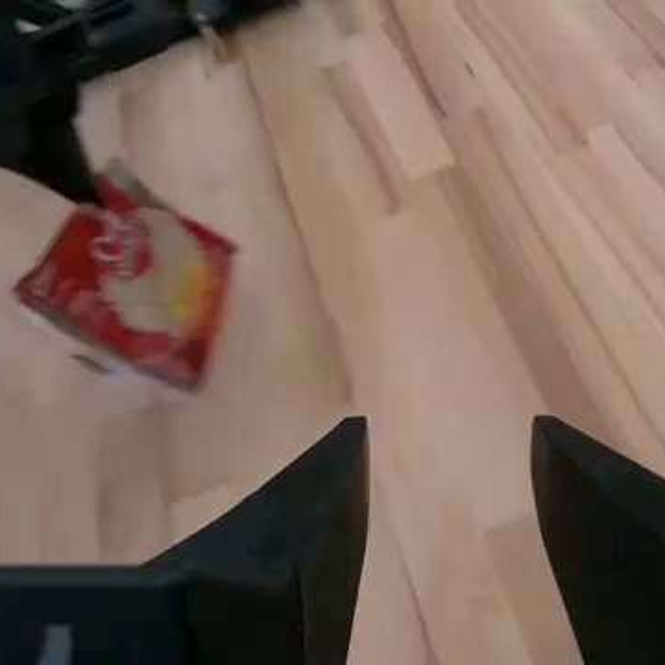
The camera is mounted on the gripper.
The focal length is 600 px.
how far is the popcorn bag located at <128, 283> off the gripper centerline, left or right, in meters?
It's 0.17 meters to the left.
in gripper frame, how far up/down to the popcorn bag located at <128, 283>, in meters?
It's 0.04 meters down.
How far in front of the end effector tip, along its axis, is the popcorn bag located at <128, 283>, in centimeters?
24 centimeters along the approach axis.
